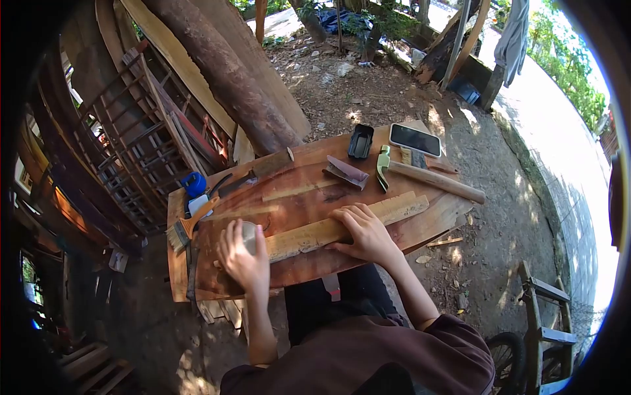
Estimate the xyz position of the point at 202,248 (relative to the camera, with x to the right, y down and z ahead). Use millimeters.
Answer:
(-280, 114, 417)

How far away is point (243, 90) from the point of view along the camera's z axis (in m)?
0.938

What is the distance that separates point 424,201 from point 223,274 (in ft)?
1.526

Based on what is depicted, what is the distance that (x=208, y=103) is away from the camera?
103.9 centimetres

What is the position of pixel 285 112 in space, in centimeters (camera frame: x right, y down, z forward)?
(-23.5, -62.6, 131.9)

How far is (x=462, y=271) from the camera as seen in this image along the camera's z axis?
3.503ft

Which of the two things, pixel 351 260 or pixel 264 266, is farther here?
pixel 351 260

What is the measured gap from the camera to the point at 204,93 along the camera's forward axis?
96.5 cm

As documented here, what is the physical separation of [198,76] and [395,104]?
5.686 feet

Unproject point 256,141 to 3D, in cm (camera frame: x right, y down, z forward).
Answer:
(-44.7, -42.6, 135.1)

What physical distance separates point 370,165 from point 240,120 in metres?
1.038

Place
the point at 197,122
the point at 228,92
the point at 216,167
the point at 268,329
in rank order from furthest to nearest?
the point at 216,167 → the point at 197,122 → the point at 228,92 → the point at 268,329

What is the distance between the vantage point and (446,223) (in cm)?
40.2

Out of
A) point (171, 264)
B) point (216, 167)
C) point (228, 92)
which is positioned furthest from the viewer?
point (216, 167)

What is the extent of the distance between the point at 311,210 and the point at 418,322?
362mm

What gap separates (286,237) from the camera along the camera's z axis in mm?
383

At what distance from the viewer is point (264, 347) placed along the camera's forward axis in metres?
0.336

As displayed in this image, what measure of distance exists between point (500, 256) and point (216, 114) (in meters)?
2.259

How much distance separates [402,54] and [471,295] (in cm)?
276.3

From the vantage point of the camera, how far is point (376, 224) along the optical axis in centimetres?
35.6

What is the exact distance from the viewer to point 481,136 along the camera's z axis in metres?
1.336

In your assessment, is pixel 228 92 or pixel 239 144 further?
pixel 239 144
